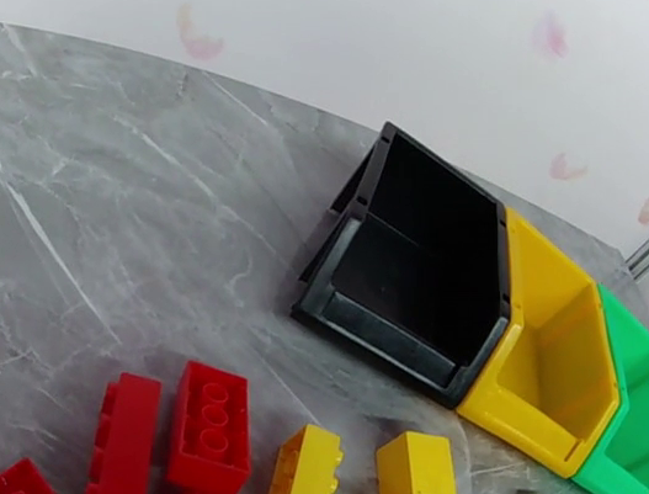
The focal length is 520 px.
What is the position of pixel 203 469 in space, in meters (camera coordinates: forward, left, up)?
(0.192, 0.048, -0.090)

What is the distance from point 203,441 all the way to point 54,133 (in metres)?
0.25

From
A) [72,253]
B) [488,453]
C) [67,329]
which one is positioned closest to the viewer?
[67,329]

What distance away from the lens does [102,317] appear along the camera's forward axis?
25.7 cm

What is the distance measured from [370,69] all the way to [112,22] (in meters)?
0.26

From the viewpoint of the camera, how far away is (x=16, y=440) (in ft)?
0.63

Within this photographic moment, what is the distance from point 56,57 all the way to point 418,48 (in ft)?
1.13

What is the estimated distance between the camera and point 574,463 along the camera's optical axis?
315 mm

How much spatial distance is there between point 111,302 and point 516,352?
32.9cm

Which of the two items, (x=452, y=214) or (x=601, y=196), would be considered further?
(x=601, y=196)

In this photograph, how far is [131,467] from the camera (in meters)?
0.18

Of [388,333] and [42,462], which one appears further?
[388,333]

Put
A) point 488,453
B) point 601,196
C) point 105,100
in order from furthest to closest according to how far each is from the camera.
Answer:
point 601,196 > point 105,100 > point 488,453

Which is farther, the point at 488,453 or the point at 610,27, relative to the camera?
the point at 610,27

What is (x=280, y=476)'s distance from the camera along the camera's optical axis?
23.8cm

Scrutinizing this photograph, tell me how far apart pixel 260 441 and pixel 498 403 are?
154mm

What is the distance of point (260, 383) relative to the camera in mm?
281

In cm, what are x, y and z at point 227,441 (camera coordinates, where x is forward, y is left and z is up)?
(21.6, 4.3, -8.6)

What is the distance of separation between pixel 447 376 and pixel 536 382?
0.16 meters

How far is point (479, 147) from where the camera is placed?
59.6cm

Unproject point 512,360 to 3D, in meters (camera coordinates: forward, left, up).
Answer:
(0.411, -0.161, -0.092)

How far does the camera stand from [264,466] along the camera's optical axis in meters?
0.25

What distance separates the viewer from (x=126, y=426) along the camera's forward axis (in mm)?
195
